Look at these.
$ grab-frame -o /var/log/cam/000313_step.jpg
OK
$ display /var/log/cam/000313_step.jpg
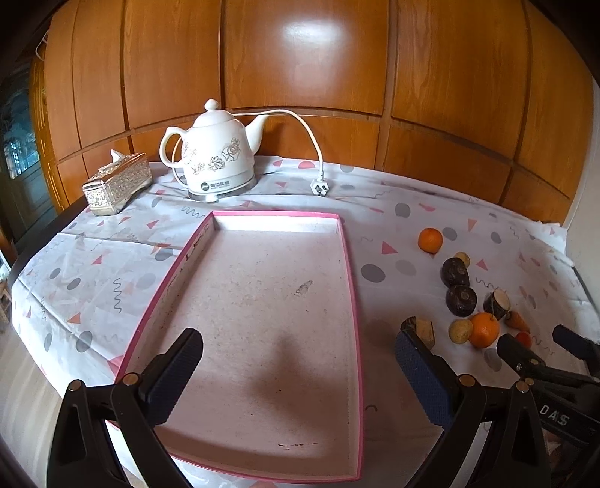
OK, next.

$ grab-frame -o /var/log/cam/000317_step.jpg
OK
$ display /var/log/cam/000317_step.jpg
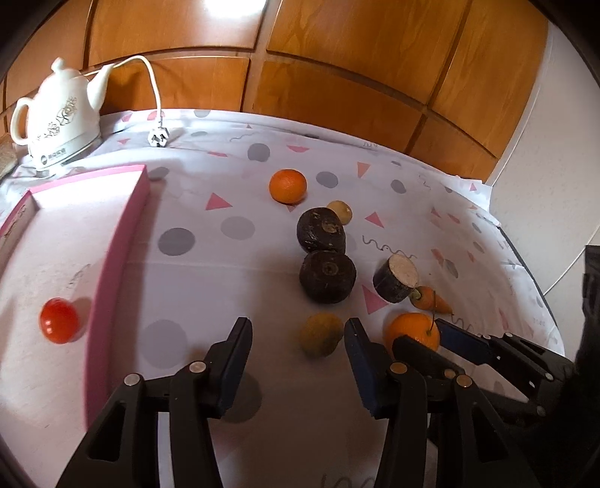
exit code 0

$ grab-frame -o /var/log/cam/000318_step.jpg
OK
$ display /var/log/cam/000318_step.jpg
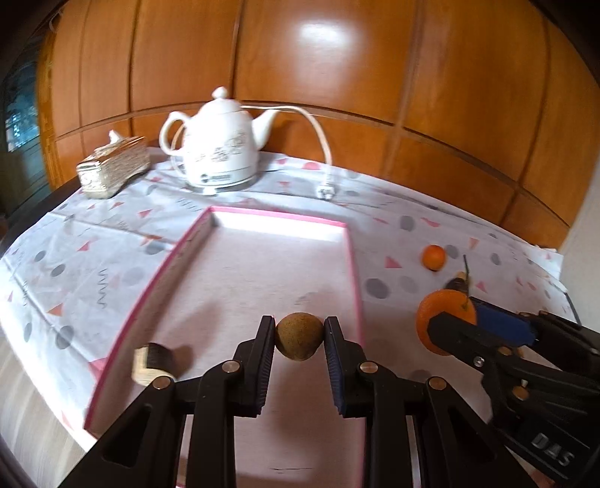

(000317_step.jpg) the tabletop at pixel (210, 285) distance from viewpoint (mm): 150
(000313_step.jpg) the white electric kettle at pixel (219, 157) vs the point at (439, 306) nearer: point at (439, 306)
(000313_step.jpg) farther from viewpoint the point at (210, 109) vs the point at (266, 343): point at (210, 109)
